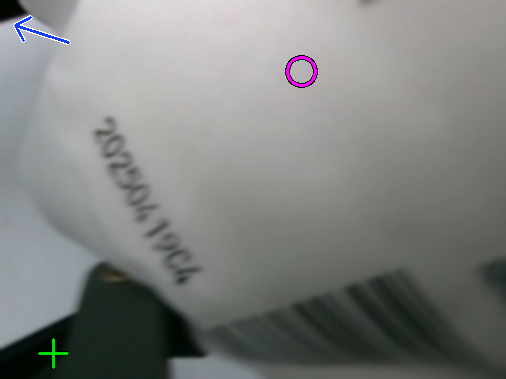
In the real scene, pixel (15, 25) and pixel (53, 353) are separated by 32.3 centimetres, point to point.
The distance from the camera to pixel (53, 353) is 7.5 centimetres.
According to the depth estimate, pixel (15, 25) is 32.6 centimetres from the camera.
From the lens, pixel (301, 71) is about 5.1 centimetres away.
